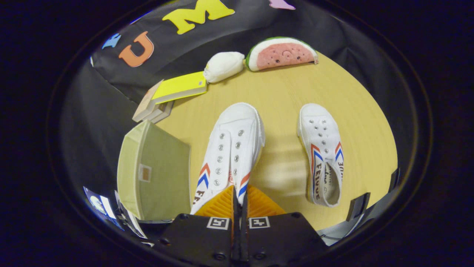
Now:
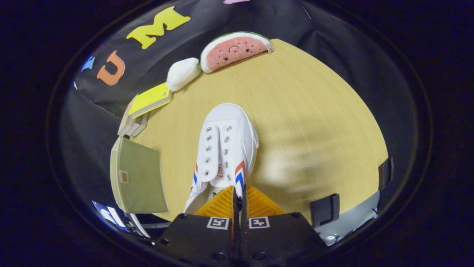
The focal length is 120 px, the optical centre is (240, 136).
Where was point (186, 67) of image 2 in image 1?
[232, 60]
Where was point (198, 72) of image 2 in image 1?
[241, 67]
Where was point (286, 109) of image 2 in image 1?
[339, 120]
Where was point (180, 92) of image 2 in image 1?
[218, 85]
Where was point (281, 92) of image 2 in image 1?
[333, 104]
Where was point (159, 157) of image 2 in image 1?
[189, 151]
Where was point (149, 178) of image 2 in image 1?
[175, 176]
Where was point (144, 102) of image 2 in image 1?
[173, 89]
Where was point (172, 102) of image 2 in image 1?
[207, 94]
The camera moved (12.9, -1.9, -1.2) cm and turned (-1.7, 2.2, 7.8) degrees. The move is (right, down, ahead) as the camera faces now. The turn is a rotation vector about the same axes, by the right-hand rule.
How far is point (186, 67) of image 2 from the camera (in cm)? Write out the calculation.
In image 1: (232, 60)
Lens distortion: too large to triangulate
Estimated depth ≈ 37.2 cm
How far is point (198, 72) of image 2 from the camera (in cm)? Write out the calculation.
In image 1: (241, 67)
Lens distortion: too large to triangulate
Estimated depth ≈ 42.4 cm
